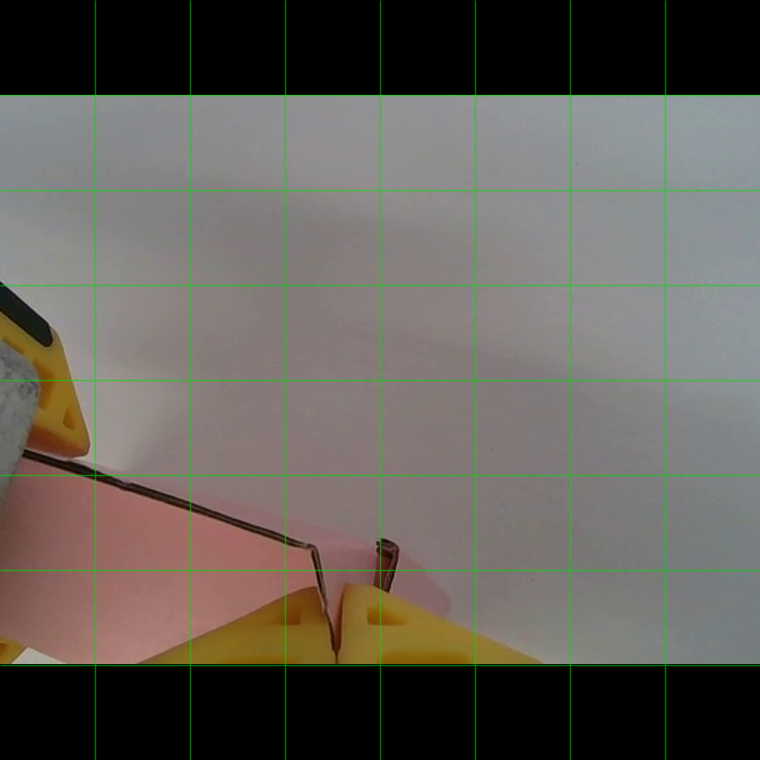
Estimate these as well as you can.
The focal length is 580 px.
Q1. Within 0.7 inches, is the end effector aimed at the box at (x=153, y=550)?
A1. No

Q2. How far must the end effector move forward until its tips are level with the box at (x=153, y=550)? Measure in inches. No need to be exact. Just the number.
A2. 1

